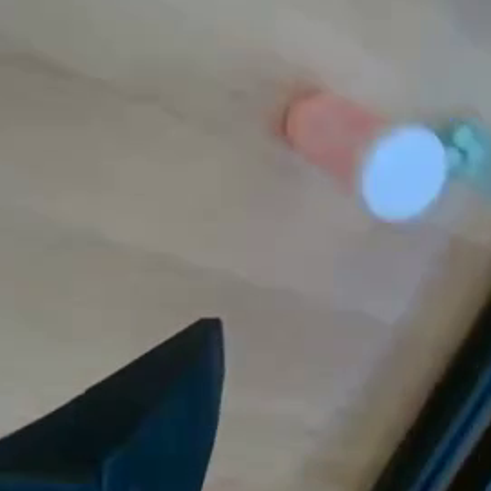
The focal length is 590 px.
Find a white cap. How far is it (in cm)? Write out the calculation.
Position in the image: (403, 165)
Opposite edges: (403, 125), (403, 220)
Size in pixels = 220 - 125 = 95 px
Physical size: about 2.6 cm
Depth = focal length * physical size / size in pixels = 590 * 2.6 / 95 = 16.1 cm
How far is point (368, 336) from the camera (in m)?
0.266
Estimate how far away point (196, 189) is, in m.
0.203
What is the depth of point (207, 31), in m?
0.183
